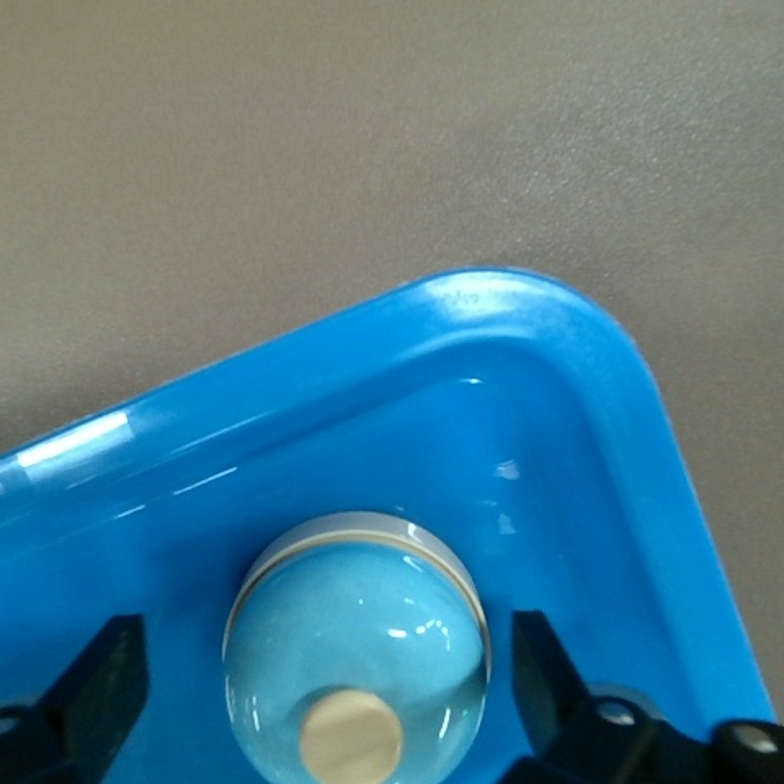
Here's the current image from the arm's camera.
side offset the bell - 0.8 centimetres right
